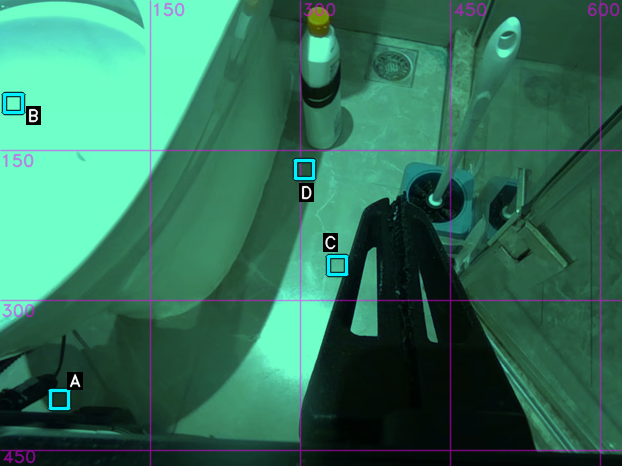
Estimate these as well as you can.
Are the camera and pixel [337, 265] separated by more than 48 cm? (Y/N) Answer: Y
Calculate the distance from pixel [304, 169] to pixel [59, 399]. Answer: 53.3 cm
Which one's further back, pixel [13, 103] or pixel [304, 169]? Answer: pixel [304, 169]
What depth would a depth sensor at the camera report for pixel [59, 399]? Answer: 67.1 cm
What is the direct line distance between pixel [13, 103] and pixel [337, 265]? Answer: 47.8 cm
